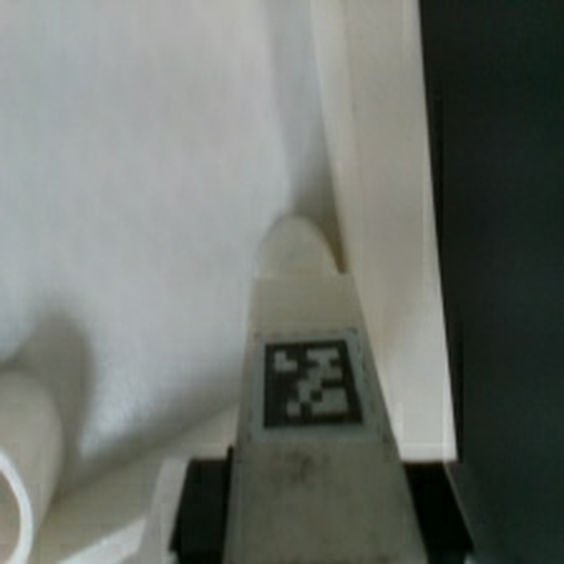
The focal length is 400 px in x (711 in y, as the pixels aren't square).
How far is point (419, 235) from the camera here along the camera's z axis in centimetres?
12.2

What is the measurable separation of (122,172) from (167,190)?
1.6 centimetres

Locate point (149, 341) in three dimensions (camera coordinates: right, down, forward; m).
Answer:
(-0.052, 0.014, 0.153)

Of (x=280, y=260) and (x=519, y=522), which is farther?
(x=519, y=522)

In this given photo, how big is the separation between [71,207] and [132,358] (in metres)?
0.038

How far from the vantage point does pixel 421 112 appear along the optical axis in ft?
0.378

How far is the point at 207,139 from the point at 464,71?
0.302 ft

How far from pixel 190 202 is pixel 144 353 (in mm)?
39

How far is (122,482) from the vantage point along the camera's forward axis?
155 mm

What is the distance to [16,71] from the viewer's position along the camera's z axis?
0.133 metres

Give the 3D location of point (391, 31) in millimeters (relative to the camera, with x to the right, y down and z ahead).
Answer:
(29, -38, 111)

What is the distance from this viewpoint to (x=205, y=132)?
13.9 centimetres

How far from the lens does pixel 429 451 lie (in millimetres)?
139

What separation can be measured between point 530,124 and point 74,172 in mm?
164

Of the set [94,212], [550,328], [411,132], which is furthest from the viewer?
[550,328]

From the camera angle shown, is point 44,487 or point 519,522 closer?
point 44,487

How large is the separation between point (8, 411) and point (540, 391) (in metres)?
0.206

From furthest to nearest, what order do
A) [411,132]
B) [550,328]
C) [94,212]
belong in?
[550,328] > [94,212] > [411,132]

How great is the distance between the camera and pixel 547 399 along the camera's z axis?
16.9 cm

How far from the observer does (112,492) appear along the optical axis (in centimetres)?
15.3

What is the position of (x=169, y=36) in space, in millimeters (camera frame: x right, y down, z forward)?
(-39, -45, 133)

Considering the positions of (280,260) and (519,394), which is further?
(519,394)

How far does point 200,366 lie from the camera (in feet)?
0.511
